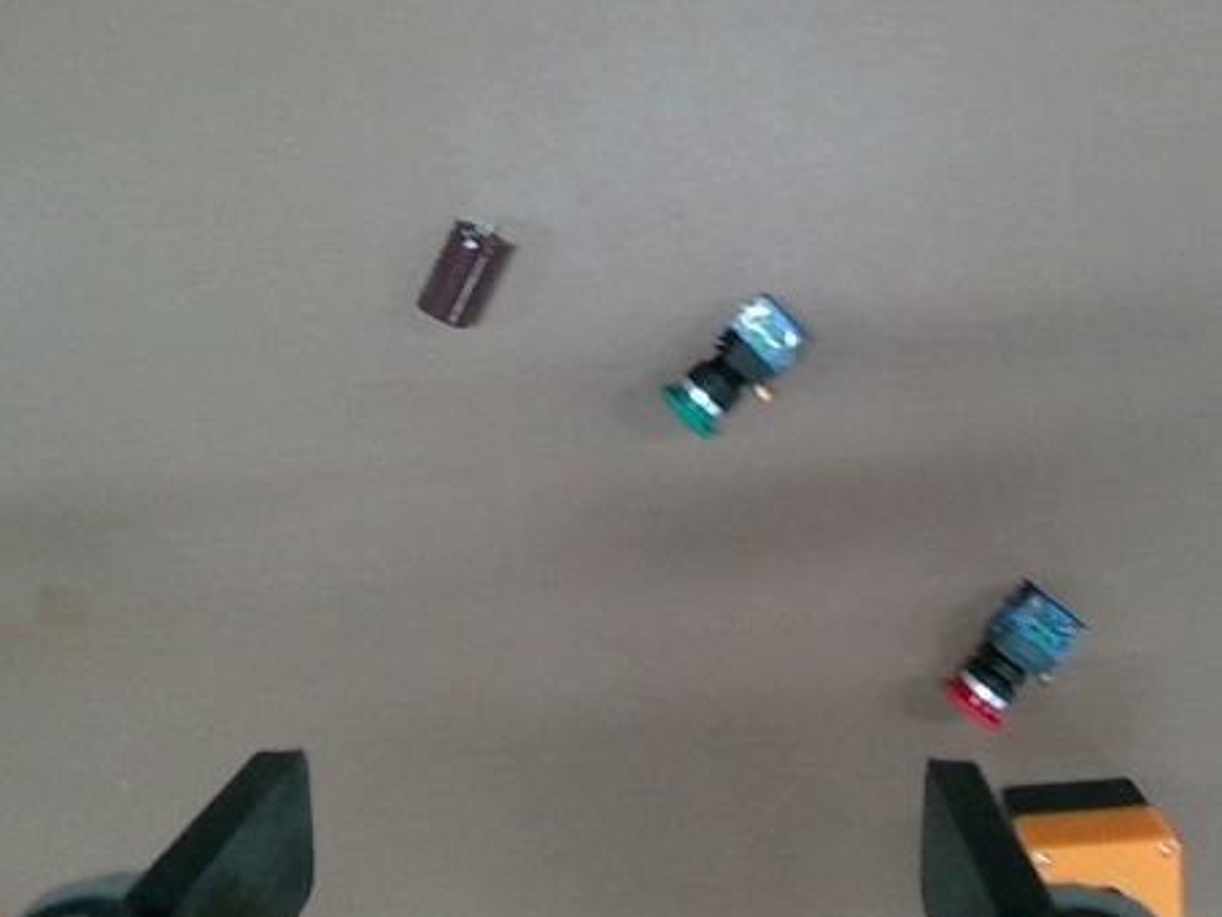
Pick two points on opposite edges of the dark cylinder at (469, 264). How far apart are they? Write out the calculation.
True span ≈ 5.5 cm
Edge pixels: (441, 322), (488, 228)
Span in the image = √((488 − 441)² + (322 − 228)²) = 105 px
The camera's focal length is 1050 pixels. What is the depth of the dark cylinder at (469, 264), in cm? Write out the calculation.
Depth = focal length × true span / span in the image = 1050 × 5.5 / 105 = 55.0 cm
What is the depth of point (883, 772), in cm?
60.6
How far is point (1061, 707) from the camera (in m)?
0.594
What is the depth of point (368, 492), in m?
0.591
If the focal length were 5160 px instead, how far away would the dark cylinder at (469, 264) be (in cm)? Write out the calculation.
Depth = focal length × true span / span in the image = 5160 × 5.5 / 105 = 270.3 cm
